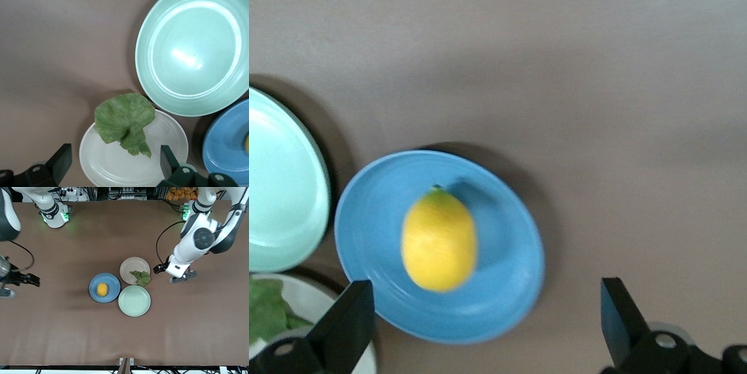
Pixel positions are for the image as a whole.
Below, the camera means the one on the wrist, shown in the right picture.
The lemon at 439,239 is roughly 6 cm across.
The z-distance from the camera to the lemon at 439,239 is 31 cm.
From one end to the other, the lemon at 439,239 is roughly 9 cm.
